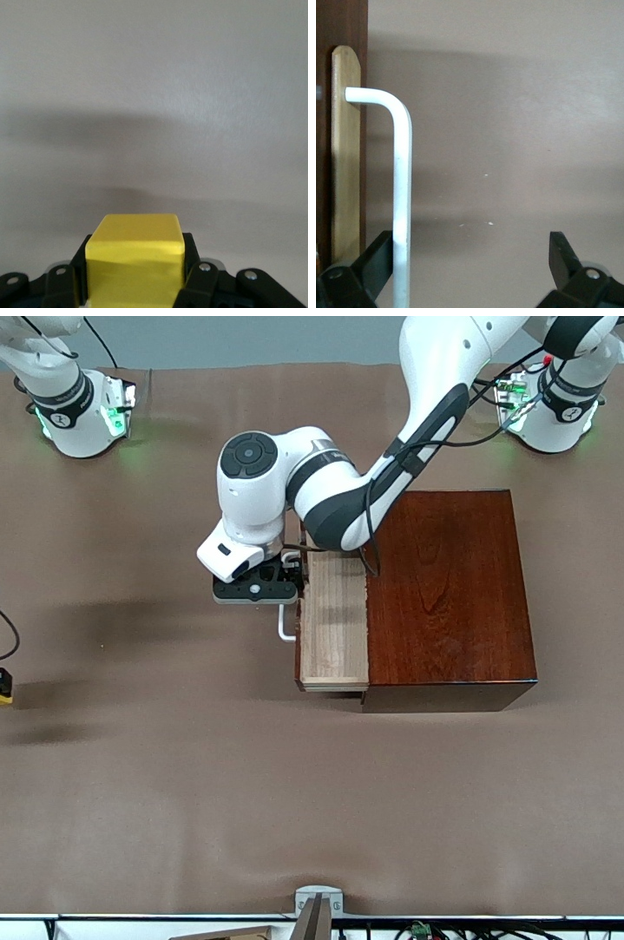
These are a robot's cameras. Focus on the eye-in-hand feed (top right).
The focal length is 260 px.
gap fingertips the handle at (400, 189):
2.6 in
